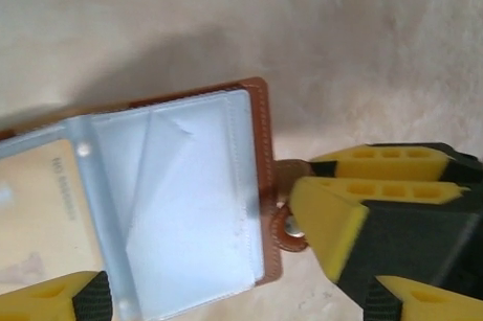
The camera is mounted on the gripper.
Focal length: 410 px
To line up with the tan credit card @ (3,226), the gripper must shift left.
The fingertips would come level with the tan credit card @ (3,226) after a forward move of 0.046 metres.
